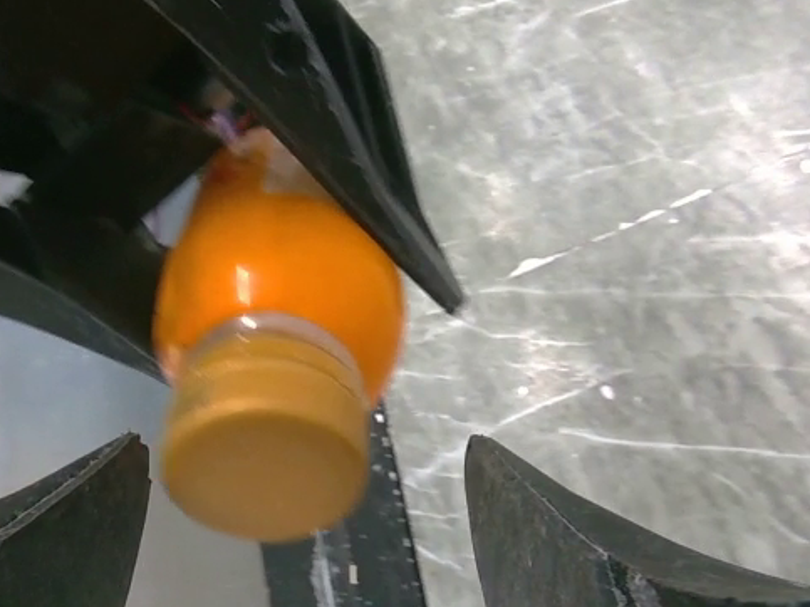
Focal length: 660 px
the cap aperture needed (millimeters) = 36
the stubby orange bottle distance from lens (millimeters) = 134
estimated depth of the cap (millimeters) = 116
